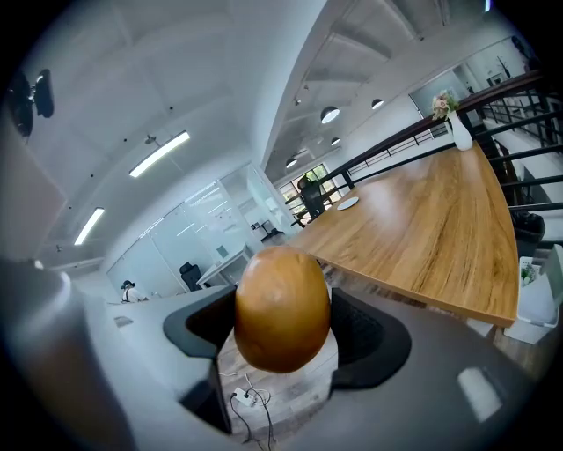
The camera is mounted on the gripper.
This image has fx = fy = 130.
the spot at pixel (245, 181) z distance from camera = 4000 millimeters
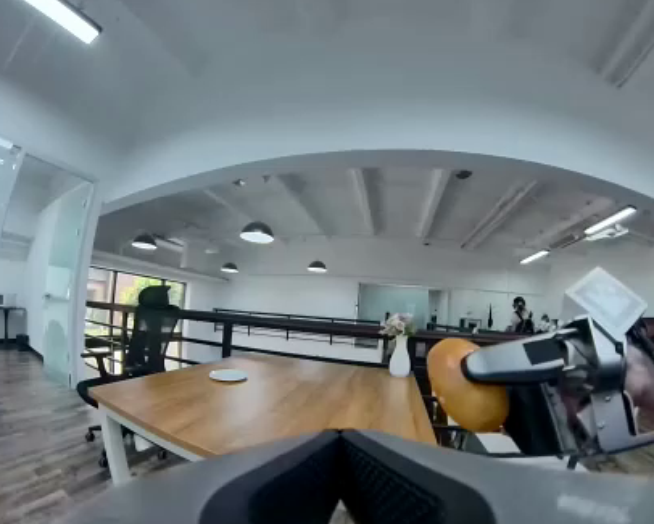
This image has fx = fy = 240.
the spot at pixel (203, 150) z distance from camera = 2066 millimeters
